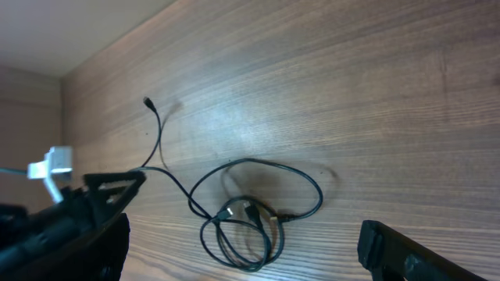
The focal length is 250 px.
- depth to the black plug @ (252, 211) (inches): 18.0
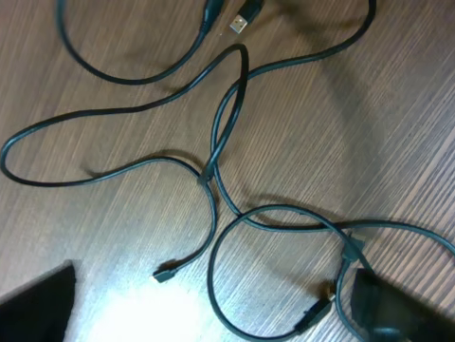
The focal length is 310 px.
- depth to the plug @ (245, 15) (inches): 11.5
